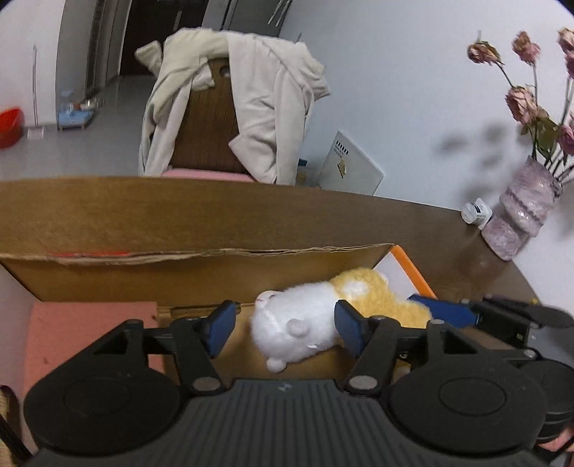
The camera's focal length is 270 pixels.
**Question:** The pink sponge at (90,334) further away than the point at (253,119)? Answer yes or no.
**Answer:** no

**Question:** How far does the camera sit from the point at (159,167)?
**Answer:** approx. 74.6cm

**Question:** What's the distance to the open box at (201,277) from the camera position?
**Answer:** approx. 17.1cm

**Question:** Ranking the point at (314,149) and the point at (290,80) by distance from the camera, which comes out farther?
**Answer:** the point at (314,149)

**Question:** Measure the pink sponge at (90,334) to the open box at (201,277), straight line.
**Answer:** approx. 8.7cm

**Question:** Depth-wise, the point at (72,343) or the point at (328,252): which comes first?
**Answer:** the point at (72,343)

